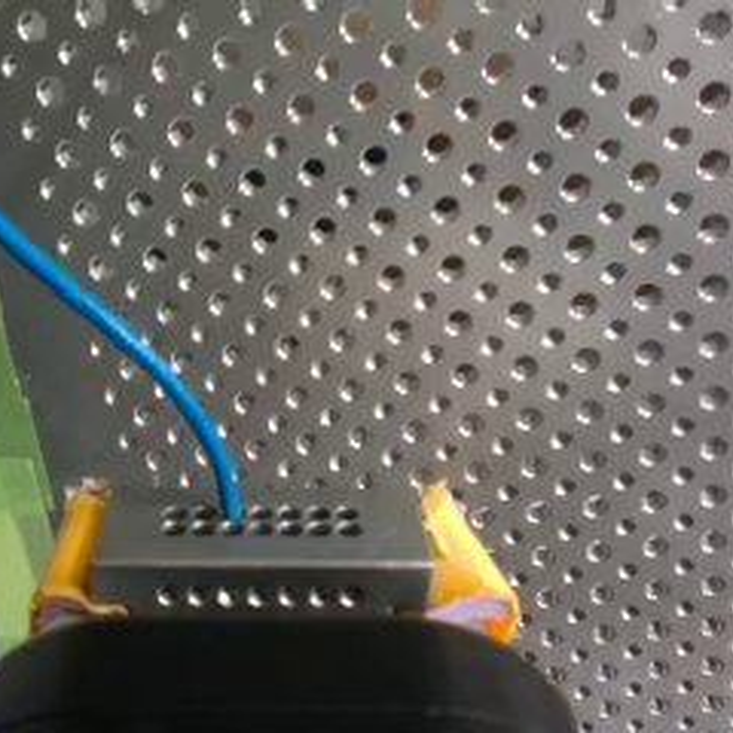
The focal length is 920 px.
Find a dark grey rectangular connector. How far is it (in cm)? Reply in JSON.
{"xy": [325, 554], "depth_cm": 11.0}
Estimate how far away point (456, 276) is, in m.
0.31
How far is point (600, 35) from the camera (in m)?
0.27
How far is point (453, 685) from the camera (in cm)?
7.6
